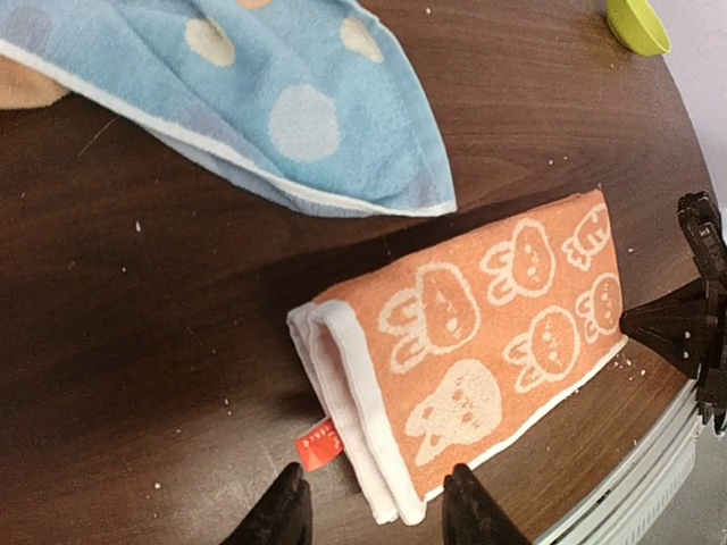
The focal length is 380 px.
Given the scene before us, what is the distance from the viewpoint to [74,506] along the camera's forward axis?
0.13 metres

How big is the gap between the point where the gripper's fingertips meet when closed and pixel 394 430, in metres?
0.08

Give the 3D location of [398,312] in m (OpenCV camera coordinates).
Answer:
(0.011, 0.013, 0.169)

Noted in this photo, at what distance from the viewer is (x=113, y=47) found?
0.433 ft

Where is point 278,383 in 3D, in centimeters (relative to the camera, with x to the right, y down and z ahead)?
(-4.6, 4.8, 17.8)

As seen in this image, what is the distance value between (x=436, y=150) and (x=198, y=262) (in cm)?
14.6

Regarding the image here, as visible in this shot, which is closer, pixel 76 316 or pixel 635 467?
pixel 76 316

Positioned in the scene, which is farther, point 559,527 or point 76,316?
point 559,527

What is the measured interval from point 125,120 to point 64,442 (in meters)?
0.17

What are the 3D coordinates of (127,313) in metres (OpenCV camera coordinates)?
(-0.115, 0.014, 0.154)

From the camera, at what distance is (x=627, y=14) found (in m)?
0.32

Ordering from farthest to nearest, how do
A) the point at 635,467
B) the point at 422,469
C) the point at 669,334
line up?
1. the point at 635,467
2. the point at 669,334
3. the point at 422,469

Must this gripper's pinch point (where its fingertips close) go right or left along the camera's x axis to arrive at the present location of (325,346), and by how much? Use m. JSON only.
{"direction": "left", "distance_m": 0.021}

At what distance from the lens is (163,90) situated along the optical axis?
14.6 centimetres

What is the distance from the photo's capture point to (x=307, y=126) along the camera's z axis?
0.18 metres

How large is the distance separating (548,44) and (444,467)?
0.37 m

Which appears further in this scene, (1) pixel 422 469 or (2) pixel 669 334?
(2) pixel 669 334

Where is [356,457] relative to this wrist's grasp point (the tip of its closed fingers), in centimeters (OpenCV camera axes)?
(-0.9, 2.9, 7.5)

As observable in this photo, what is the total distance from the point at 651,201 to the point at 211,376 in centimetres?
43.1

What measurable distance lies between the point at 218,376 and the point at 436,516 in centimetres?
15.3

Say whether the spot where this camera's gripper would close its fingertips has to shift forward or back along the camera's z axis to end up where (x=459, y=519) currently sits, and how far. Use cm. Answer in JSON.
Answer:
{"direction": "back", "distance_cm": 2.4}

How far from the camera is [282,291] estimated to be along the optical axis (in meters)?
0.18

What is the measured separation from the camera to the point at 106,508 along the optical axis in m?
0.14

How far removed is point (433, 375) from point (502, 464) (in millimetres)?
102

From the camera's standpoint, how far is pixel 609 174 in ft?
0.99

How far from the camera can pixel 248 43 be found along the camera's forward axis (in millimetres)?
160

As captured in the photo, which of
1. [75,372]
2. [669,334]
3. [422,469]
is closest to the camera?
[75,372]
